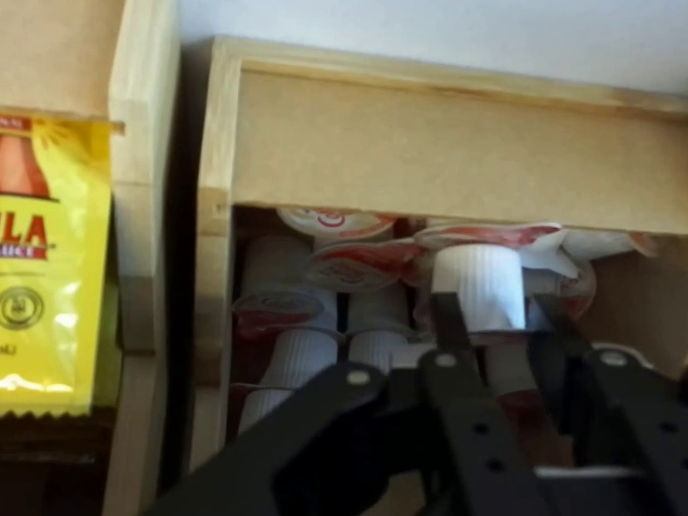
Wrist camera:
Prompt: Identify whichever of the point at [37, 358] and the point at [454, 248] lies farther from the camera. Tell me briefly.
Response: The point at [454, 248].

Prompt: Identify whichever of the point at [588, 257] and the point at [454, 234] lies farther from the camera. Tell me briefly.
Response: The point at [588, 257].

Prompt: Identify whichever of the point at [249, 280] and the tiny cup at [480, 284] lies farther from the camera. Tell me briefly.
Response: The point at [249, 280].

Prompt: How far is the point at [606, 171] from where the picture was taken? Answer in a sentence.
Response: It's roughly 0.173 m from the lens.

